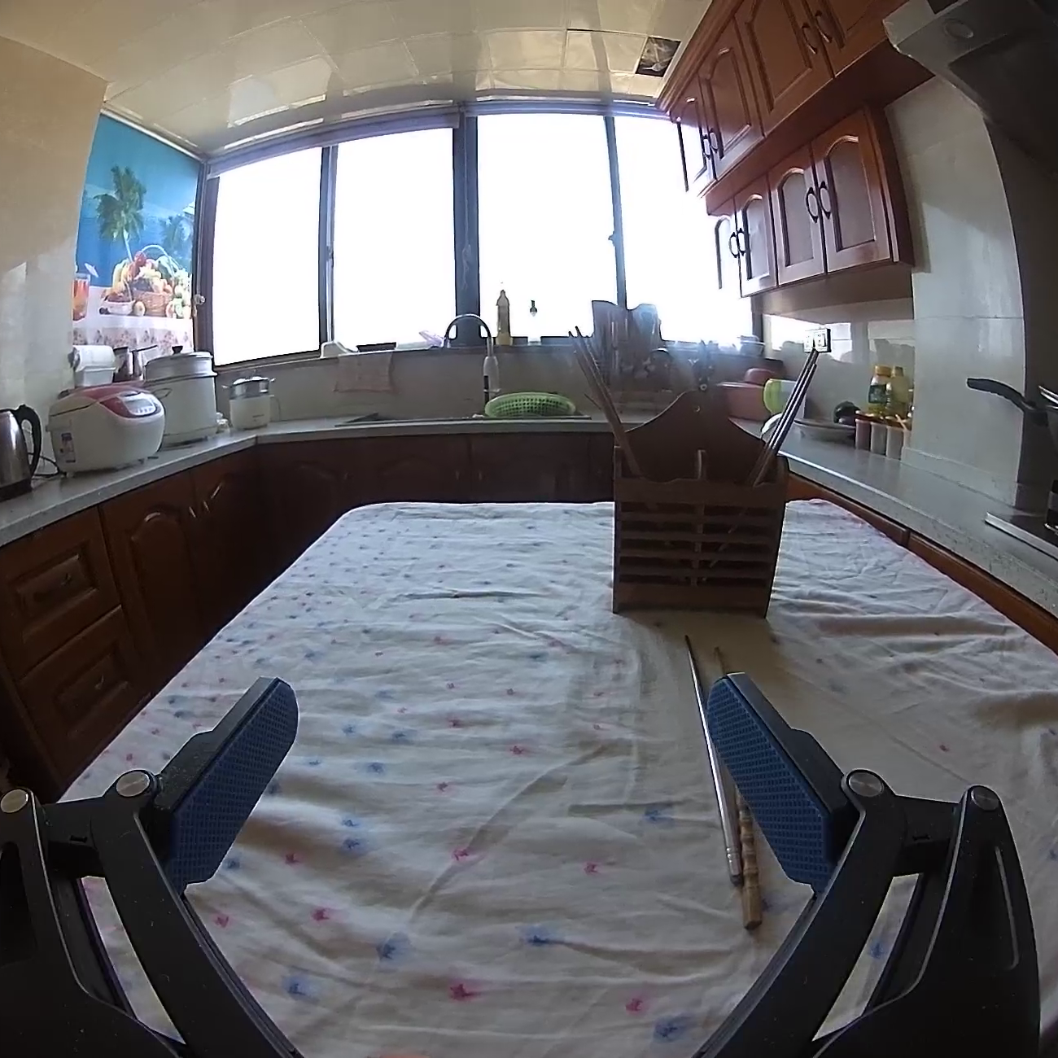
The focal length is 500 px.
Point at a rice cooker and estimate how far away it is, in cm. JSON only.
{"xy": [98, 427], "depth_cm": 90.8}
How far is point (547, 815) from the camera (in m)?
0.21
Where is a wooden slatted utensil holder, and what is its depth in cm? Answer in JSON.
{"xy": [695, 534], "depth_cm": 38.4}
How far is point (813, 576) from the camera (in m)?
0.45
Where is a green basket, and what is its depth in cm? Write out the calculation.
Location: (510, 405)
Edge pixels: (485, 405), (574, 405)
Apparent size = 574 − 485 = 89 px
Actual size ≈ 28.7 cm
Distance = focal length × actual size / apparent size = 500 × 28.7 / 89 = 161.2 cm
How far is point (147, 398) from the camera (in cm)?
104.5
